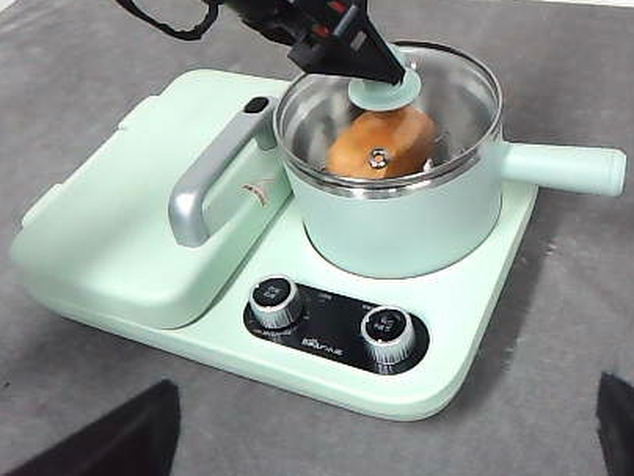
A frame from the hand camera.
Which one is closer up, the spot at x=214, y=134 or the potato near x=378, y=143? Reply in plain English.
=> Looking at the spot at x=214, y=134 and the potato near x=378, y=143, the camera sits closer to the potato near x=378, y=143.
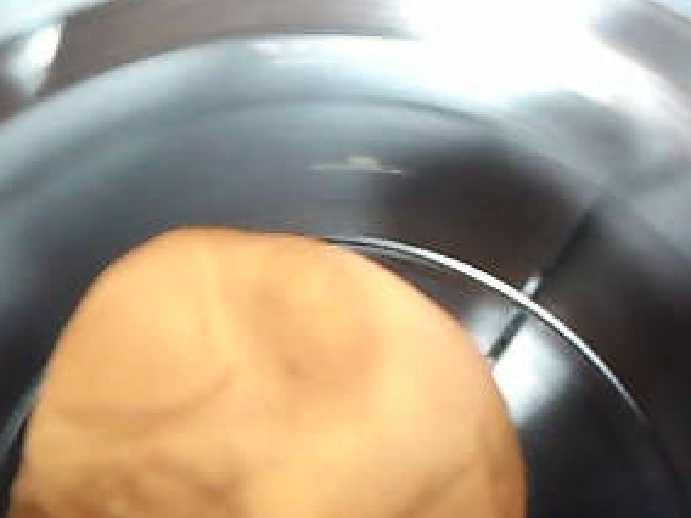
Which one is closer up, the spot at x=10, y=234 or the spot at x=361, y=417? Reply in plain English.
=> Looking at the spot at x=10, y=234 and the spot at x=361, y=417, the camera sits closer to the spot at x=361, y=417.
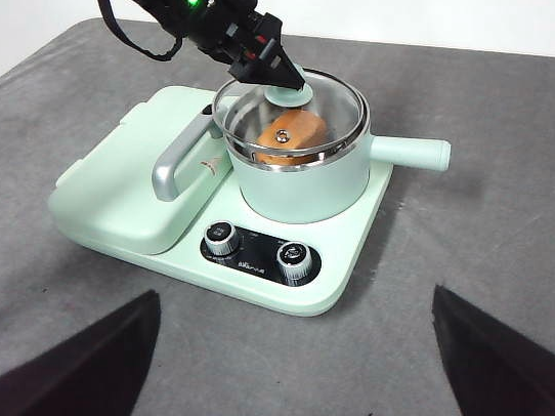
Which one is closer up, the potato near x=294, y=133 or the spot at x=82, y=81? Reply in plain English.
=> Looking at the potato near x=294, y=133 and the spot at x=82, y=81, the camera sits closer to the potato near x=294, y=133.
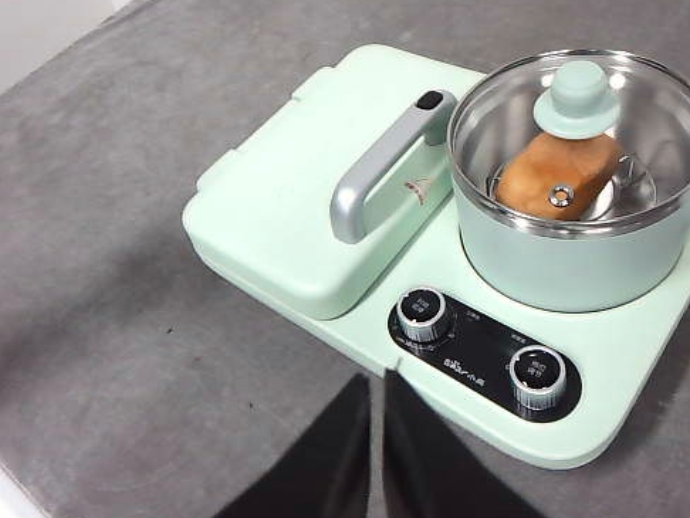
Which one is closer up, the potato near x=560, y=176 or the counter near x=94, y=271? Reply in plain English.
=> Looking at the potato near x=560, y=176 and the counter near x=94, y=271, the camera sits closer to the potato.
